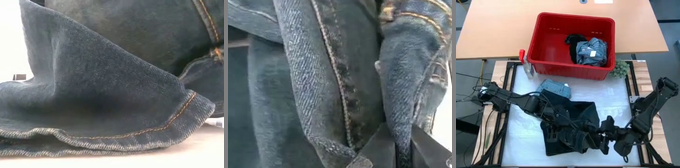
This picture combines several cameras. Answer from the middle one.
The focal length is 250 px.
Where along the depth axis is pixel x=406, y=165, counting from the camera, in cm? Leave out the unit.
8.7
What is the distance between pixel x=451, y=123 and the jeans located at x=403, y=155, measured point to point, in cm? Leave out the unit.
31.3
Identify the one closer to the camera: pixel x=427, y=153 or pixel x=451, y=123.
pixel x=427, y=153
Guess how far the jeans located at x=403, y=155 is from the lens. Answer in cm. Leave out the unit.
8.7
Distance of pixel x=437, y=150 from the lens, in cm? Leave out the unit.
7.3
I want to know how far pixel x=427, y=153 is from pixel x=406, y=165. Answer in cm. Leave out the unit.
1.8
